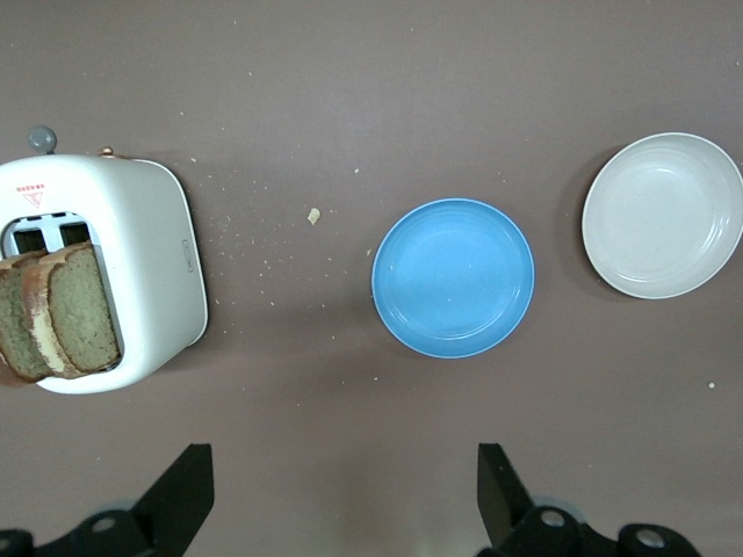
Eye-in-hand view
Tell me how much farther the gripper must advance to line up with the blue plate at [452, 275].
Around 40.5 centimetres.

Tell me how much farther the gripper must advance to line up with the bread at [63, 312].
Around 19.4 centimetres.

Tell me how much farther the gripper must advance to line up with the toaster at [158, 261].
Around 28.8 centimetres.

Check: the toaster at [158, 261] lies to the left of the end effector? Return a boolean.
True

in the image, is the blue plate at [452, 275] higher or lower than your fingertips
Higher.

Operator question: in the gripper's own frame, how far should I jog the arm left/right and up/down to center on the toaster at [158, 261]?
Left: 20.6 centimetres and up: 5.9 centimetres.

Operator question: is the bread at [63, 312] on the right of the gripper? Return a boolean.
False

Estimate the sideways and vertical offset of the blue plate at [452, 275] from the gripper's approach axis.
Right: 10.6 centimetres and up: 3.7 centimetres.

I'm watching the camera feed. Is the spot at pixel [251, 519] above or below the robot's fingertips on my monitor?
Below.

